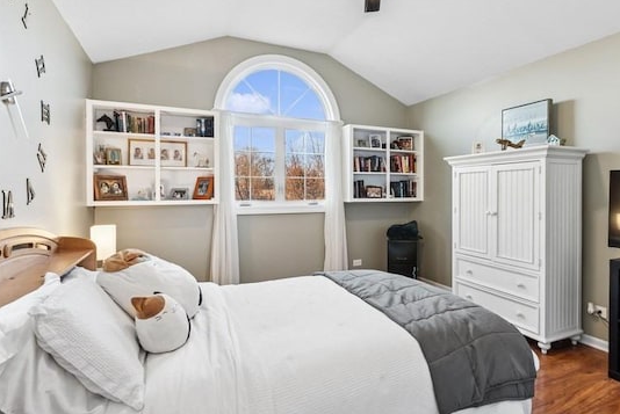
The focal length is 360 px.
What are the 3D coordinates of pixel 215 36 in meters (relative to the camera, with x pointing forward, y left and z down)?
(3.69, 0.97, -1.76)

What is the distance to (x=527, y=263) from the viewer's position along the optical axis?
112 inches

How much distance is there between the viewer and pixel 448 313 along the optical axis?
1.73 m

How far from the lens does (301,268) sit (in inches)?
164

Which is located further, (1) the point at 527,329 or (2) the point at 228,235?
(2) the point at 228,235

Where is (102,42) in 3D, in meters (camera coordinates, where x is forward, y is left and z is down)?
(3.00, 1.71, -1.36)

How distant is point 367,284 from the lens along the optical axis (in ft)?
7.49

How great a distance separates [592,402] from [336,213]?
2.70 m

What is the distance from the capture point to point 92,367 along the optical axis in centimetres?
115

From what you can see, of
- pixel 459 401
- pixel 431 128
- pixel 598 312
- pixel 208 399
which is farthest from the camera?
pixel 431 128

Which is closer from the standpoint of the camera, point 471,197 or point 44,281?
point 44,281

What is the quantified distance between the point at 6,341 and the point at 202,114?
2.83 m

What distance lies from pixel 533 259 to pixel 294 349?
7.49 feet

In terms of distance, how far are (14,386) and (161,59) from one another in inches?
129

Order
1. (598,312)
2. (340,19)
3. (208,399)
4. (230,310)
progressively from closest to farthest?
(208,399), (230,310), (598,312), (340,19)

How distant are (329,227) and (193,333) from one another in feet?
8.70

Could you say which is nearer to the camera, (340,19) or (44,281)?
(44,281)

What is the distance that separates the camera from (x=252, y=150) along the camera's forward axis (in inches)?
156

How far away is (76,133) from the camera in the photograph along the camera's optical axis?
2883 mm

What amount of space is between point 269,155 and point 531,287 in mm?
2821

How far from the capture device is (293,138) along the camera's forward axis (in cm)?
414

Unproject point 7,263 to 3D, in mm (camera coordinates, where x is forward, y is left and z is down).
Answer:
(1587, 1288, 241)

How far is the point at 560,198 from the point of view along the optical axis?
2750 millimetres
